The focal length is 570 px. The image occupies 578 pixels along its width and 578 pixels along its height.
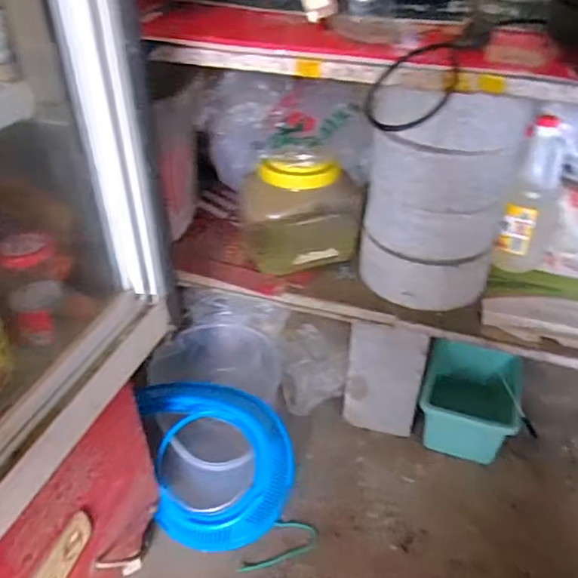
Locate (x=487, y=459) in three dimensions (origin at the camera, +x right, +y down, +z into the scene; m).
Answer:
(0.342, 0.295, 0.986)

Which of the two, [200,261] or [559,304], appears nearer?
[559,304]

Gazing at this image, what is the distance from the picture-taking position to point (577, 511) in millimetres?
967

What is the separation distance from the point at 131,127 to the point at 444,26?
42.6cm

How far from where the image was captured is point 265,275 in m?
0.86

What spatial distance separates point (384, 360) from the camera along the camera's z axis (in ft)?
3.16

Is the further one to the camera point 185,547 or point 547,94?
point 185,547

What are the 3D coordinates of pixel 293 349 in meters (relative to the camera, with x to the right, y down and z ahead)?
(0.009, 0.107, 1.004)

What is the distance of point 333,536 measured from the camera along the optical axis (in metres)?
0.90

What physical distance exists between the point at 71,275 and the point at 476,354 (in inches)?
28.79

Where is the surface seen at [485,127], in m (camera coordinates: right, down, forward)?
(0.225, -0.185, 0.653)

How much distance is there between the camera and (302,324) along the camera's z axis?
3.318ft

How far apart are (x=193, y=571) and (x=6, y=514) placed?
0.43 m

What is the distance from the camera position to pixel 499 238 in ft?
2.87

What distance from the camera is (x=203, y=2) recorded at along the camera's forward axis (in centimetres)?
82.2

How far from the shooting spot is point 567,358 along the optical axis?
29.25 inches

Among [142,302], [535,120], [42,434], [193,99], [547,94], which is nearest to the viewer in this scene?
[42,434]

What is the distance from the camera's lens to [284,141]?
78.6 cm

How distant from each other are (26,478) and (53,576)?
18.0cm

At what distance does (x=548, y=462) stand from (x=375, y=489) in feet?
1.15

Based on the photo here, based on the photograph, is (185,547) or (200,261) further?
(200,261)

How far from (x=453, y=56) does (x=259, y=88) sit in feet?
1.16

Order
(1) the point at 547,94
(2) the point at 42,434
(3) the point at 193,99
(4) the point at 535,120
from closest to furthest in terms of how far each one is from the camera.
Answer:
1. (2) the point at 42,434
2. (1) the point at 547,94
3. (4) the point at 535,120
4. (3) the point at 193,99
